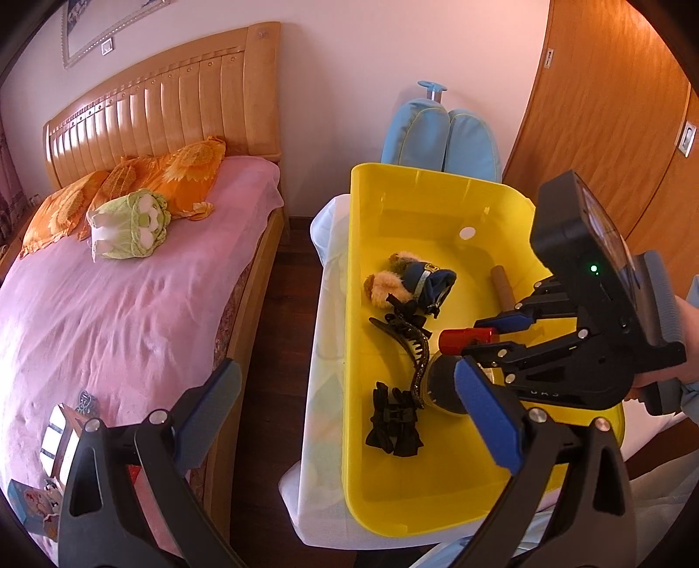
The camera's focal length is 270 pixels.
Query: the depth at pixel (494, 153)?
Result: The depth is 27.7 in.
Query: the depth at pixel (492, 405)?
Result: The depth is 3.0 in.
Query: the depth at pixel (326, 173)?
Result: The depth is 47.1 in.
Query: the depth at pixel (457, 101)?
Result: The depth is 33.5 in.
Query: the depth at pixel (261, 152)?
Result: The depth is 37.8 in.
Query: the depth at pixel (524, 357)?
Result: The depth is 5.4 in.
